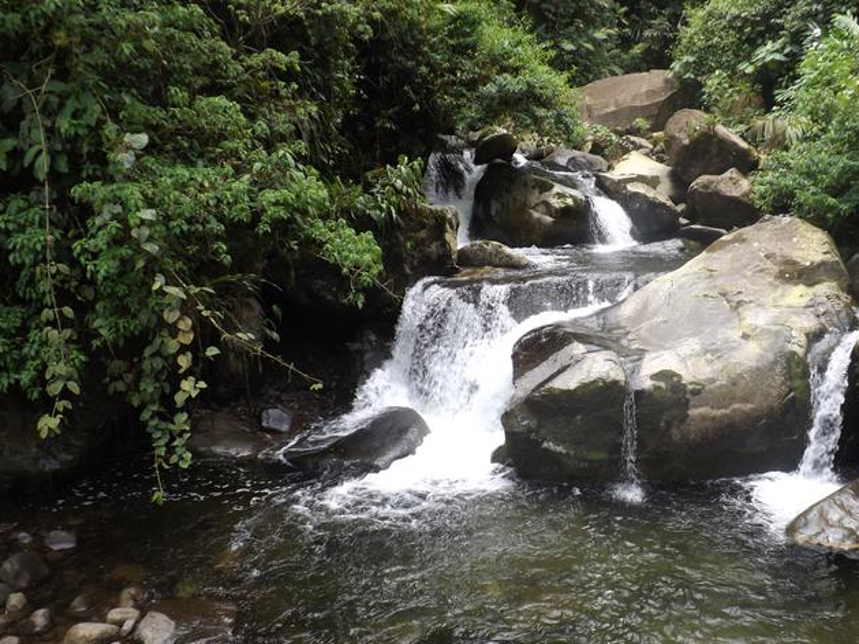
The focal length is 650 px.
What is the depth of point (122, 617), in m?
4.73
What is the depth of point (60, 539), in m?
5.66
